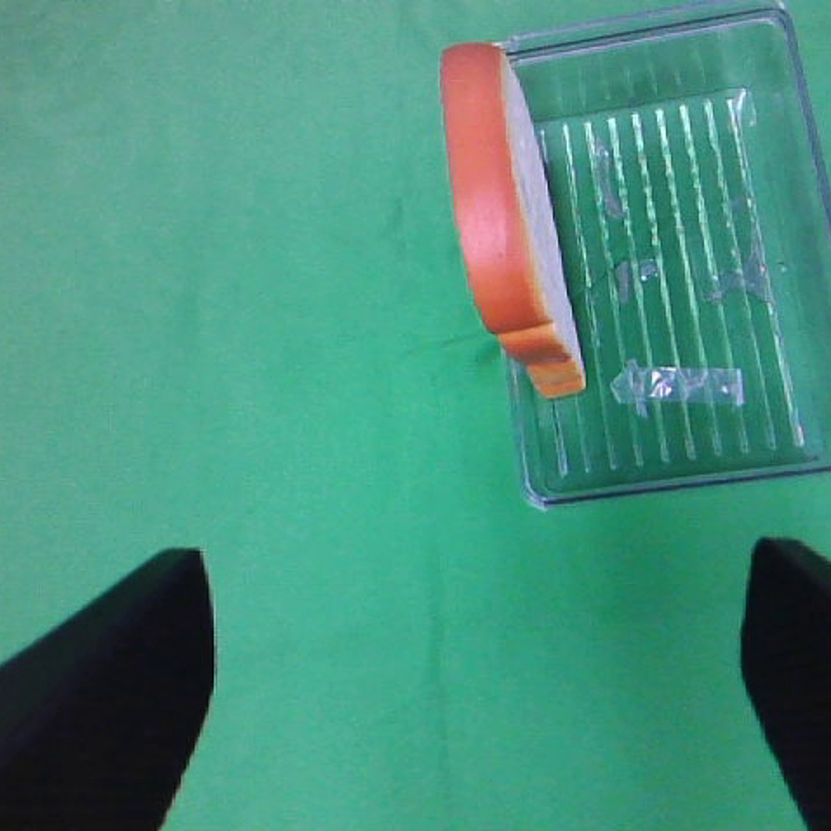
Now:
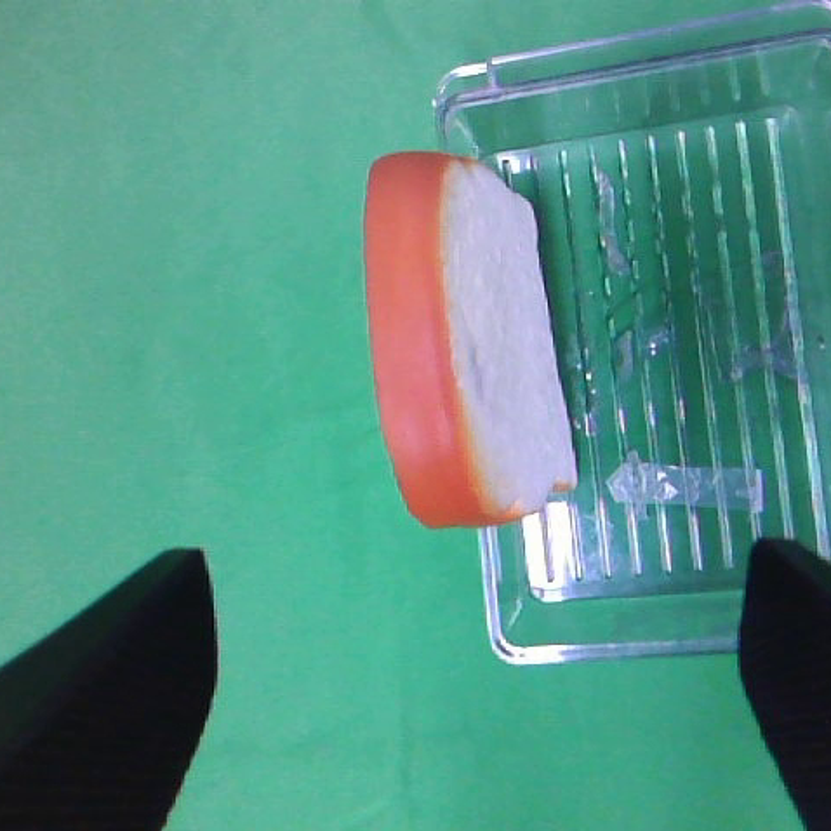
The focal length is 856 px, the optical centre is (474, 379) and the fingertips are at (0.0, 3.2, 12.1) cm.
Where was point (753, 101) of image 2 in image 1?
[716, 85]
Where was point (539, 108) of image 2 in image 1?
[546, 80]
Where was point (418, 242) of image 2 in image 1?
[485, 92]
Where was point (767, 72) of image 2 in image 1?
[725, 57]
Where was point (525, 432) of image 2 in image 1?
[558, 293]
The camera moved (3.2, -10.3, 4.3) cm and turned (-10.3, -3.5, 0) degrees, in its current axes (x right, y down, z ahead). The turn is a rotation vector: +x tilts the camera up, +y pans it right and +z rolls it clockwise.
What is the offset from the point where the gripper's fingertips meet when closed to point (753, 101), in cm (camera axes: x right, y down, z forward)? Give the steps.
In image 1: (716, 85)
Lens distortion: small
Without the rotation = (716, 85) rotated by (10.3, 3.5, 0) degrees = (797, -109)
Parallax in y = -109 − 101 = -210 px
Pixels from centre = -109 − 379 = -488 px
Depth = (focal length × move down − pixels from centre × move ahead) ÷ parallax = (856 × (-10.3) − (-488) × 4.3) ÷ (-210) = (-8816.8 − (-2098.4)) ÷ (-210) = -6718.4 ÷ (-210) = 32.0 cm
Right of the camera ≈ 10.3 cm
Down from the camera ≈ -10.3 cm
Offset = (right, down, depth) − fingertips = (10.3, -10.3, 32.0) − (0.0, 3.2, 12.1) = (10.3, -13.5, 19.9) cm
Would the fingertips close on that exact spot? no
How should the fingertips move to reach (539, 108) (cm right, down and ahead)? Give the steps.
In image 1: (546, 80)
Lens distortion: small
Without the rotation = (546, 80) rotated by (10.3, 3.5, 0) degrees = (608, -110)
Parallax in y = -110 − 108 = -218 px
Pixels from centre = -110 − 379 = -489 px
Depth = (focal length × move down − pixels from centre × move ahead) ÷ parallax = (856 × (-10.3) − (-489) × 4.3) ÷ (-218) = (-8816.8 − (-2102.7)) ÷ (-218) = -6714.1 ÷ (-218) = 30.8 cm
Right of the camera = (x − centre x) × depth ÷ focal length = (539 − 474) × 30.8 ÷ 856 = 2.3 cm
Down from the camera = (y − centre y) × depth ÷ focal length = (108 − 379) × 30.8 ÷ 856 = -9.8 cm
Offset = (right, down, depth) − fingertips = (2.3, -9.8, 30.8) − (0.0, 3.2, 12.1) = (2.3, -13.0, 18.7) cm
Would the fingertips close on that exact spot? no
